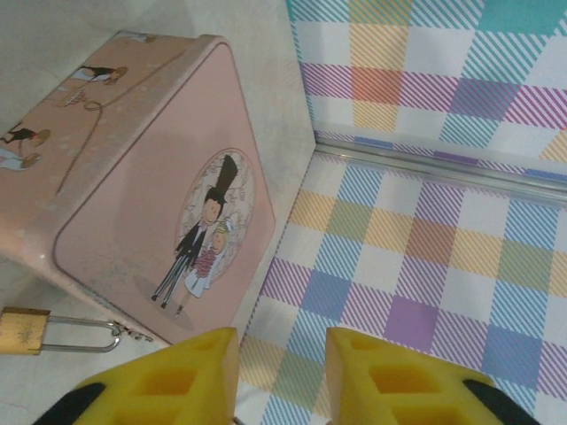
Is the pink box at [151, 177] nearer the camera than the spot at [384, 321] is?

Yep.

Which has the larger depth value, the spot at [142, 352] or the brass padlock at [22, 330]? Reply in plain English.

Of the spot at [142, 352] and the brass padlock at [22, 330], the one farther from the camera is the spot at [142, 352].

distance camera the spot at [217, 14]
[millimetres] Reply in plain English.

Looking through the camera, the spot at [217, 14] is about 351mm away.

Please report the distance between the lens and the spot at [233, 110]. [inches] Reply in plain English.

From the lens, the spot at [233, 110] is about 10in away.

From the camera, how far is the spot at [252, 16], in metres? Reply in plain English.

The spot at [252, 16] lies at roughly 0.41m from the camera.

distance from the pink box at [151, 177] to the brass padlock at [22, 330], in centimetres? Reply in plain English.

The direct distance between the pink box at [151, 177] and the brass padlock at [22, 330] works out to 13cm.

